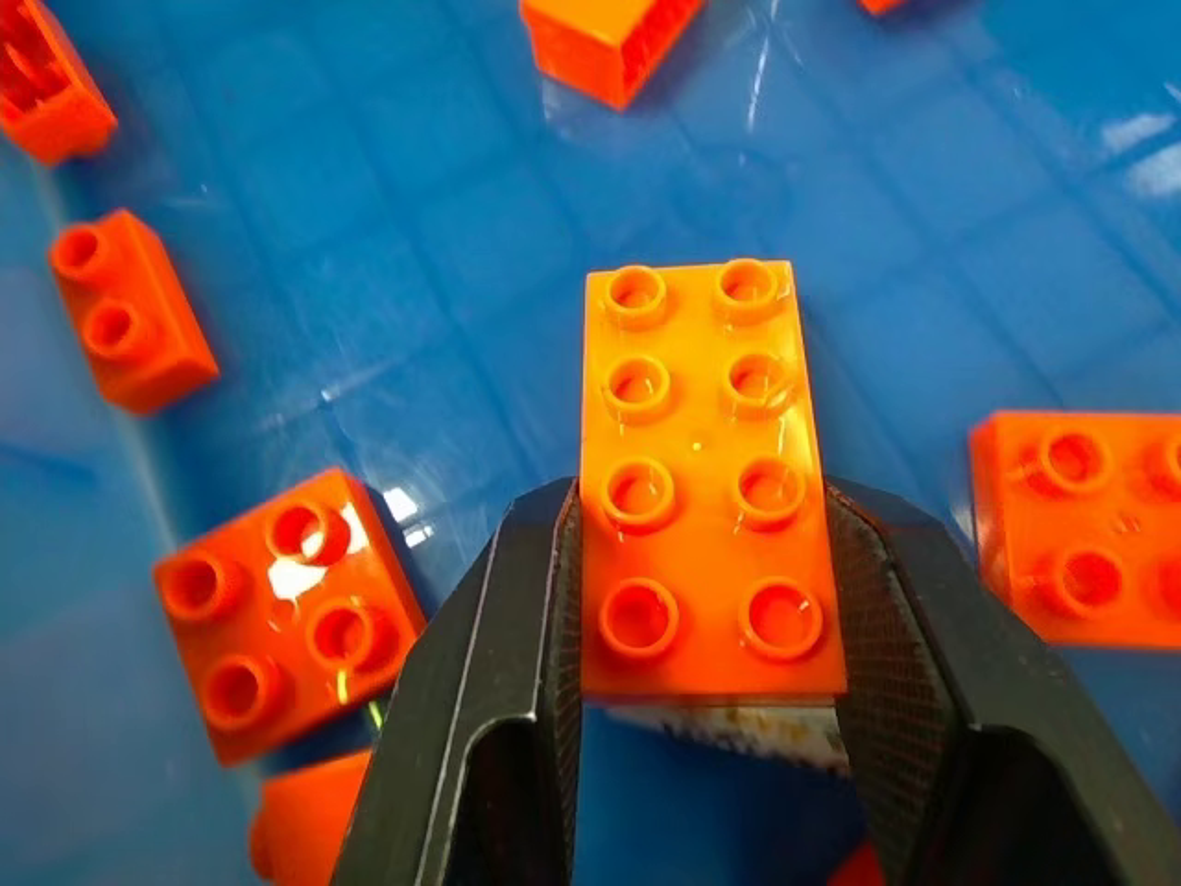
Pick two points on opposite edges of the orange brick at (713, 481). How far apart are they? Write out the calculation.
Actual size ≈ 3.0 cm
Endpoints: (580, 484), (821, 480)
Size in pixels = √((821 − 580)² + (484 − 480)²) = 241 px
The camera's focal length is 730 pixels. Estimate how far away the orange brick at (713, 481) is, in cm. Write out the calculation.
Depth = focal length × actual size / size in pixels = 730 × 3.0 / 241 = 9.1 cm
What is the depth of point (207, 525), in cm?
11.8
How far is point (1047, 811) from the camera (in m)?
0.06
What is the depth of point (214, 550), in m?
0.10
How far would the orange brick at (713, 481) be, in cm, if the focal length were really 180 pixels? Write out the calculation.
Depth = focal length × actual size / size in pixels = 180 × 3.0 / 241 = 2.2 cm
